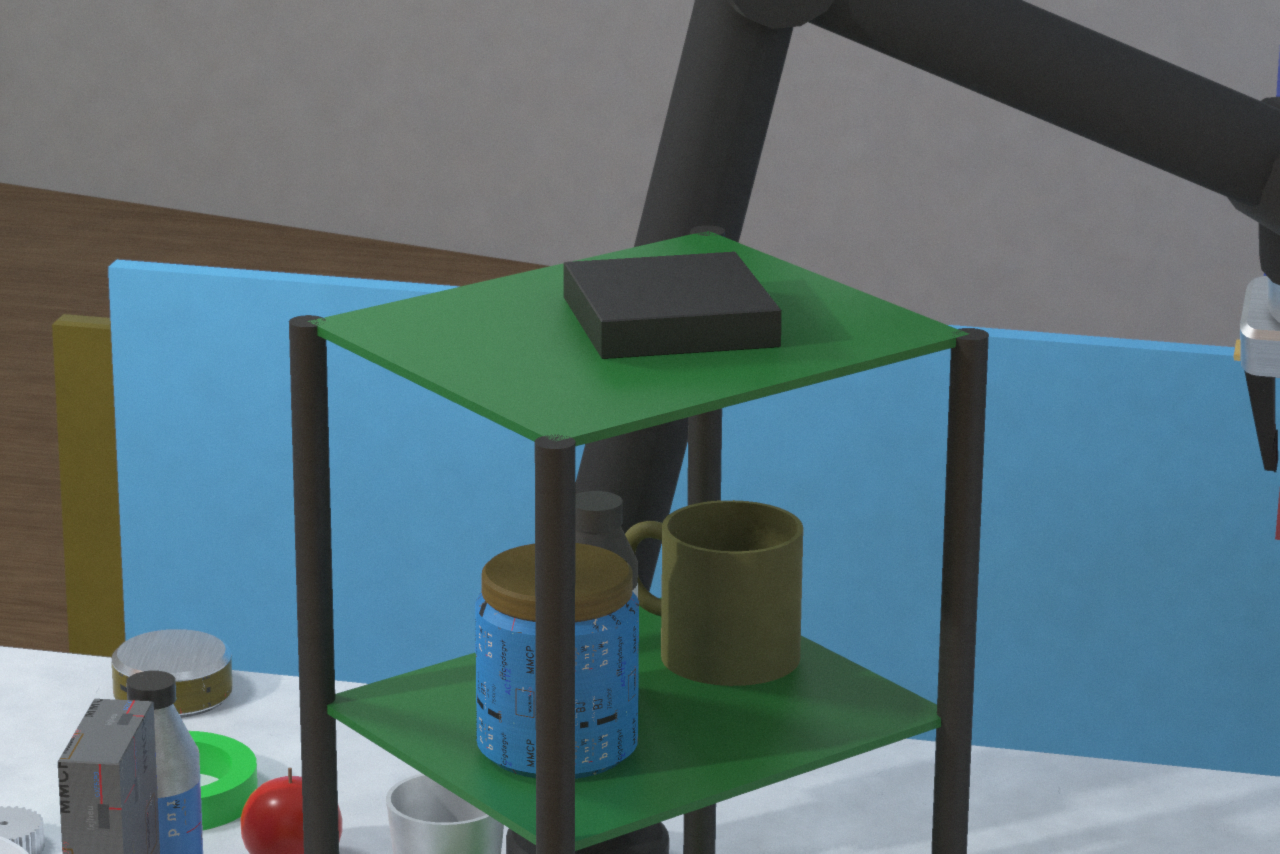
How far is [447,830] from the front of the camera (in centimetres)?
221.3

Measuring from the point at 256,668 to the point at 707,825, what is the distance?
0.869m

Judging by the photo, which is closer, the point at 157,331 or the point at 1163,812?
the point at 1163,812

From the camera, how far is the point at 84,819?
7.053ft

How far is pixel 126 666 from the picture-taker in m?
2.601

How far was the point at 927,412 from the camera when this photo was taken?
2867 mm

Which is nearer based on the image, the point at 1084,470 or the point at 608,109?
the point at 1084,470

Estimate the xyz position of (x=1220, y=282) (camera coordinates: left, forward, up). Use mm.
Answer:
(-847, 5370, 211)

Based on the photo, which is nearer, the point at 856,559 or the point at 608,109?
the point at 856,559

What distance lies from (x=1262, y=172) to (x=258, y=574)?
1106mm

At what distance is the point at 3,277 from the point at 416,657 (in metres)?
2.880

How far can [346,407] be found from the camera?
2976 millimetres

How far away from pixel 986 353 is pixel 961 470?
0.067 metres

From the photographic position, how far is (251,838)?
2.359m

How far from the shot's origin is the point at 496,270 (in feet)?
19.094

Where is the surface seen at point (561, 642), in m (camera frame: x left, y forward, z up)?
(0.040, 1.862, -0.109)

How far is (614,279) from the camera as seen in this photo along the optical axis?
6.583 ft
